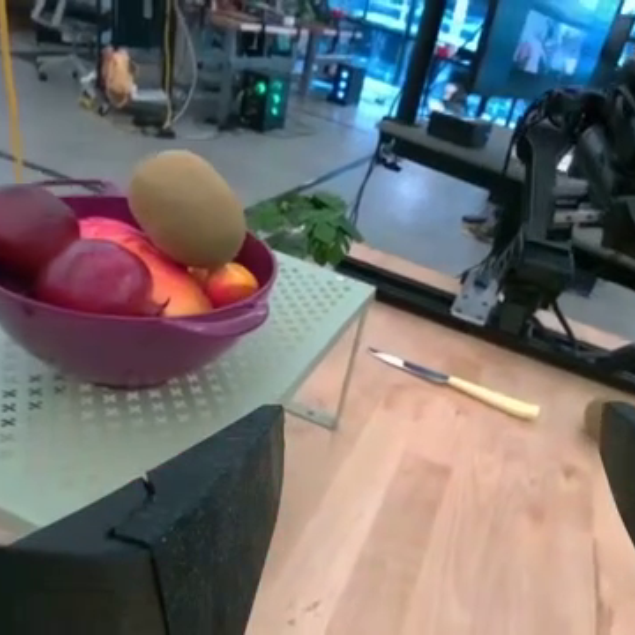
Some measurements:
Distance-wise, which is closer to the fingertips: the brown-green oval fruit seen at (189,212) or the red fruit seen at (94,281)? red fruit
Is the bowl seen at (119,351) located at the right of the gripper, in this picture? No.
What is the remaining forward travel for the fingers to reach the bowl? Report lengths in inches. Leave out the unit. 5.4
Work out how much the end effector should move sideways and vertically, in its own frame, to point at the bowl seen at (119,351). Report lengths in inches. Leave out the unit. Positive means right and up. [-5.1, -1.7]
